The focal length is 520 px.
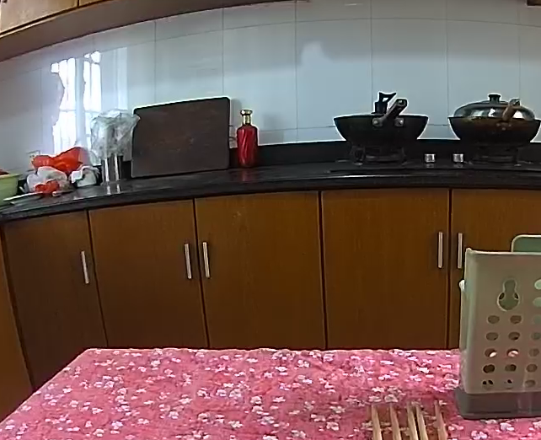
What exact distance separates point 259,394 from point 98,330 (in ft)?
4.490

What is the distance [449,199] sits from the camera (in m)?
1.440

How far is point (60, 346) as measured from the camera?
1724mm

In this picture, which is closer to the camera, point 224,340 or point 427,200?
point 427,200

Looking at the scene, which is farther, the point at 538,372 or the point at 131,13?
the point at 131,13

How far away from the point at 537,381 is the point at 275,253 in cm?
120.0

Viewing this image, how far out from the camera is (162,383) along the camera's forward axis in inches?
19.69

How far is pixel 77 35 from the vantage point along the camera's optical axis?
2.143m

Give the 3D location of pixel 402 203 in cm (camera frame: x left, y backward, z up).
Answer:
(-37.6, -146.4, 5.2)

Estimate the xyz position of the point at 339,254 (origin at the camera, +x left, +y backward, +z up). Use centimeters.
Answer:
(-20.2, -151.5, -10.0)

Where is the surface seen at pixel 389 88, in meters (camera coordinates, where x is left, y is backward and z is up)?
(-0.445, -1.973, 0.532)

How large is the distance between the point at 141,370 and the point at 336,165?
50.68 inches

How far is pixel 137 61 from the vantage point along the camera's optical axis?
214.8cm

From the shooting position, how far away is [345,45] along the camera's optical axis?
1.984 m

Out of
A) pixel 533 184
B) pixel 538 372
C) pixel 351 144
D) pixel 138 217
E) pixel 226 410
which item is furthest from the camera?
pixel 351 144

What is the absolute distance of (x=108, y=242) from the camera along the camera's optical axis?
162.8 cm

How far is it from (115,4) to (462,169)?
139.8cm

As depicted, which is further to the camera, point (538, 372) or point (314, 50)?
point (314, 50)

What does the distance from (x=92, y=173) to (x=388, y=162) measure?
1232 millimetres

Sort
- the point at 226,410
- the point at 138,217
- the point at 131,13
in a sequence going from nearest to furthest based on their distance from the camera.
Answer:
the point at 226,410 → the point at 138,217 → the point at 131,13

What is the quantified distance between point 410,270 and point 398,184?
25.9 centimetres

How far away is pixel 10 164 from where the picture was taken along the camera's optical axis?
2.311 metres

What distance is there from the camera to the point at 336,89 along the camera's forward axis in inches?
79.08
